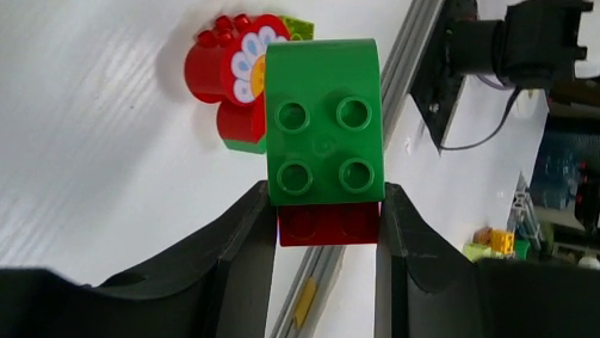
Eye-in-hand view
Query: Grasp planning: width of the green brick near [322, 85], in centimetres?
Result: around 3.1 cm
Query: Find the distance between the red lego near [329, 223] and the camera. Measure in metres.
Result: around 0.140 m
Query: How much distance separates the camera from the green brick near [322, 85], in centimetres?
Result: around 12.8 cm
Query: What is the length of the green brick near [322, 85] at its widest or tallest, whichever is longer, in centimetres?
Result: around 4.5 cm
